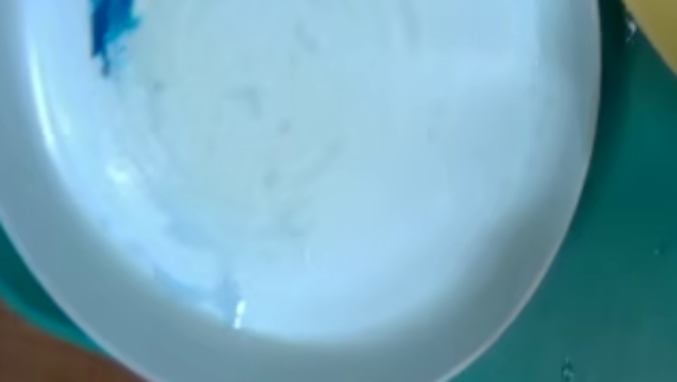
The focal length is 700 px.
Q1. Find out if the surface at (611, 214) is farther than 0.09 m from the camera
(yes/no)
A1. Yes

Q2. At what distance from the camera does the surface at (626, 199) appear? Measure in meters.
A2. That's 0.142 m.

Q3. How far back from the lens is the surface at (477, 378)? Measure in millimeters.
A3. About 168 mm.

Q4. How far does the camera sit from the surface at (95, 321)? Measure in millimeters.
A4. I'd estimate 213 mm.

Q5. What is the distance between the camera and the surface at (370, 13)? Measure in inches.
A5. The surface at (370, 13) sits about 6.3 in away.

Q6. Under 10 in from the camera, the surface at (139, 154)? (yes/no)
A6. Yes

